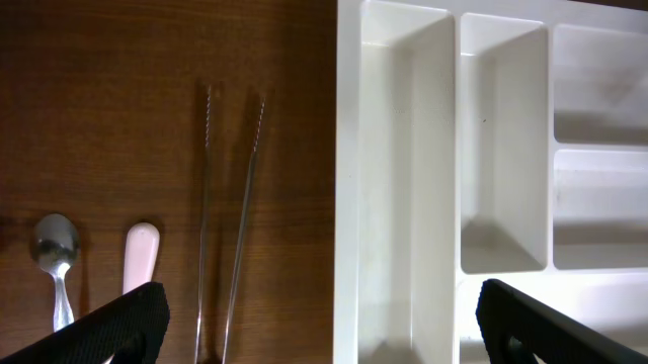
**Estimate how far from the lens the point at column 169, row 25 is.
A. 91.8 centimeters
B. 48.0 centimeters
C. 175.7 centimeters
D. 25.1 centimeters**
D

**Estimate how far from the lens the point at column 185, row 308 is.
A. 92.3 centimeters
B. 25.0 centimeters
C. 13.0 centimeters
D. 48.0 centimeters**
B

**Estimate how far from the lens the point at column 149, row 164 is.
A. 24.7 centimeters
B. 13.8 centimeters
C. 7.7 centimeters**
A

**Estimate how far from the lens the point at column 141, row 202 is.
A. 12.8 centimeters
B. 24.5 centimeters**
B

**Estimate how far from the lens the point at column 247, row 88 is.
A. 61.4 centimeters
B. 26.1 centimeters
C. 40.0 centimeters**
B

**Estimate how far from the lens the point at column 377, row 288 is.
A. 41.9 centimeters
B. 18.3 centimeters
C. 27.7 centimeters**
C

